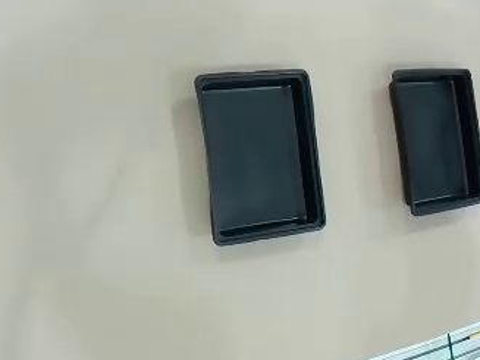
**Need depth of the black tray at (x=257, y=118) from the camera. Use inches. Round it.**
It's 24 inches away.

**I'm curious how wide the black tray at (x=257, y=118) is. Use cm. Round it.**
It's about 13 centimeters across.

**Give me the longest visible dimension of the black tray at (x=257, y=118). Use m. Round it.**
Looks like 0.19 meters.

